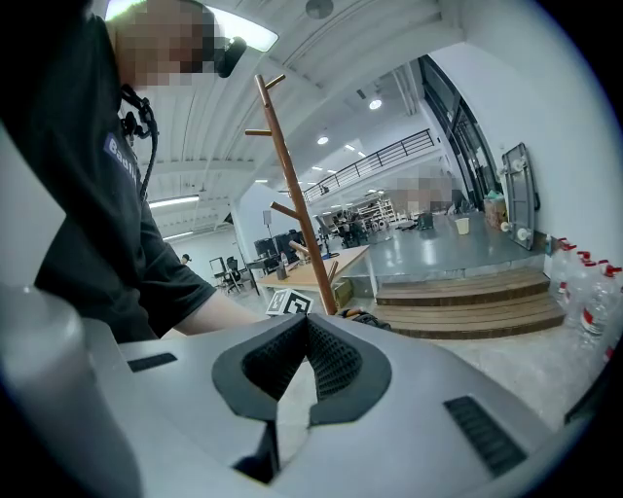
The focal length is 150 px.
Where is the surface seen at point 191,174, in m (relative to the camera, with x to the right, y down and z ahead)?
(-2.414, -1.426, 2.312)

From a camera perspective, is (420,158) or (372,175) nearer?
(420,158)

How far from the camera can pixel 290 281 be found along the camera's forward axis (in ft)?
4.011

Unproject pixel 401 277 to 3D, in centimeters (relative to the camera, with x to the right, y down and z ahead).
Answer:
(108.7, 39.2, 157.7)

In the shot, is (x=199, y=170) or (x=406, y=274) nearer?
(x=406, y=274)

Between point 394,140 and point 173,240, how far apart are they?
8.688 m

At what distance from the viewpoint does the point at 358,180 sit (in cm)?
572.5

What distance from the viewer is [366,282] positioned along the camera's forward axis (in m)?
1.853

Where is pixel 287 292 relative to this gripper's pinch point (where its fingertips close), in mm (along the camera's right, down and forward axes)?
(-45, 53, 212)

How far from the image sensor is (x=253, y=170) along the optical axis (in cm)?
276.5

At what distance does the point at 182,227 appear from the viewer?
3.790 m

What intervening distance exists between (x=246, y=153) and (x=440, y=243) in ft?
12.660

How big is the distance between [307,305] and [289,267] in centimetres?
139.9

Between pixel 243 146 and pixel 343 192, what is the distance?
444.2cm

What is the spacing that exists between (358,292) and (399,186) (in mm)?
5239

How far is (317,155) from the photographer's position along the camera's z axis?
4753 millimetres

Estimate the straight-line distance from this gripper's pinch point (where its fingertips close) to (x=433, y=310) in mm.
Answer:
1575

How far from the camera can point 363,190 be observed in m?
5.758

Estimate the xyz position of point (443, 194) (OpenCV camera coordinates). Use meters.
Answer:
(4.776, -1.841, 4.070)

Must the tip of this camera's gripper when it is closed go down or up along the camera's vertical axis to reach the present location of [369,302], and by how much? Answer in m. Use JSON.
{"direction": "down", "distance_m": 0.690}

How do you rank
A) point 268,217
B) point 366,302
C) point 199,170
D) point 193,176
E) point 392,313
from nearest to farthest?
point 392,313 → point 366,302 → point 199,170 → point 193,176 → point 268,217

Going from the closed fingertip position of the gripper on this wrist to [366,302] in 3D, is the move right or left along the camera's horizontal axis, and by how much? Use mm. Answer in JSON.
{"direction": "right", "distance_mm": 729}

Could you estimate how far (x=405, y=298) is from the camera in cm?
129.1

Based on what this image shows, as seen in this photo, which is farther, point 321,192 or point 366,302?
point 321,192

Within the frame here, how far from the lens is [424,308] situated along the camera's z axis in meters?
1.130

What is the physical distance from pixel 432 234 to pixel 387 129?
4810 millimetres

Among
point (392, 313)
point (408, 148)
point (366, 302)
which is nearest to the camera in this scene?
point (392, 313)
